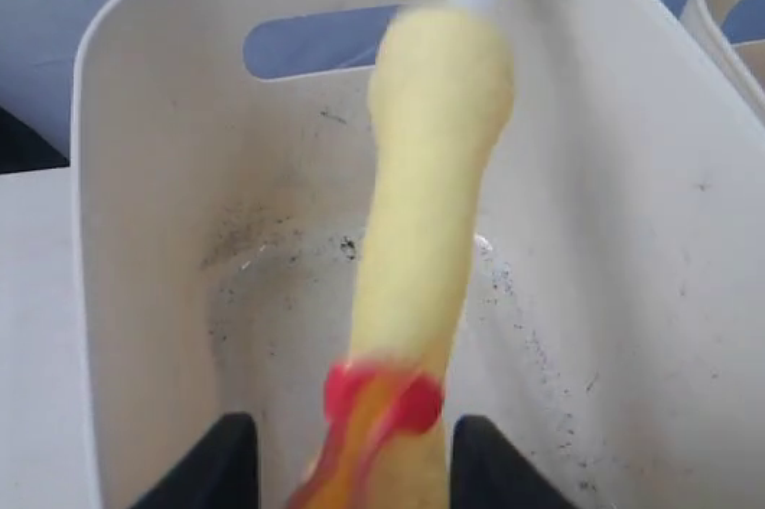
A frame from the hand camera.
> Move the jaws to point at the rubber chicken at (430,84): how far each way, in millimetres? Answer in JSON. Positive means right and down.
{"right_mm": 15, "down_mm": -57}
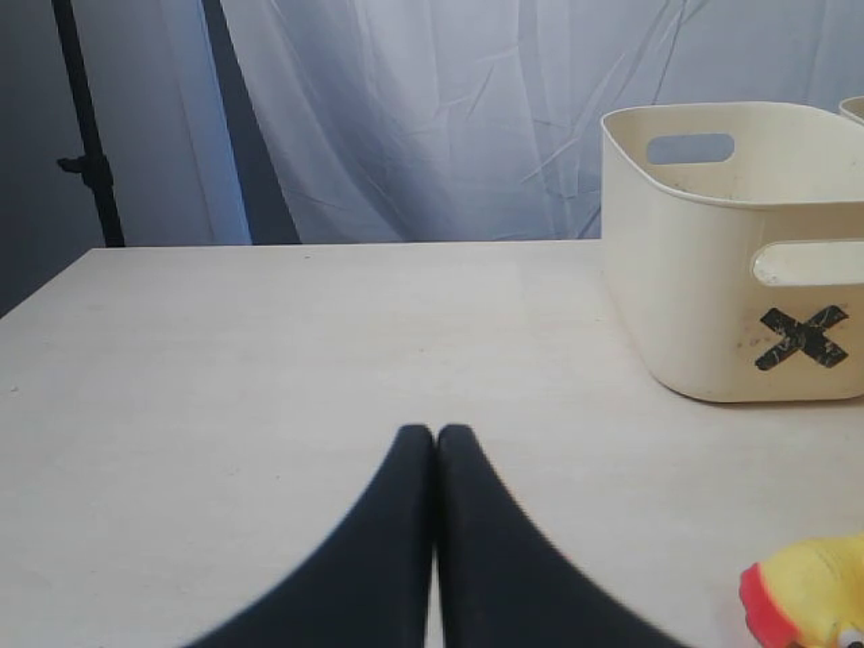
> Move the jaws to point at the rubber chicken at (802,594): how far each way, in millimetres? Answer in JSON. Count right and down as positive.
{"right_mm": 153, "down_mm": 143}
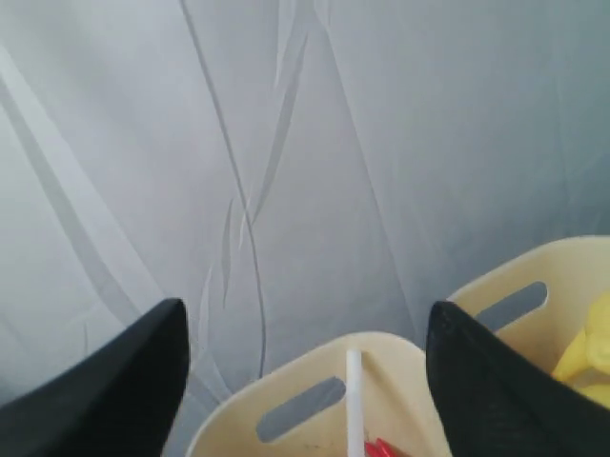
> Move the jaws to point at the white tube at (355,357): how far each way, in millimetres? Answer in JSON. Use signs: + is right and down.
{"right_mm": 38, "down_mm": 162}
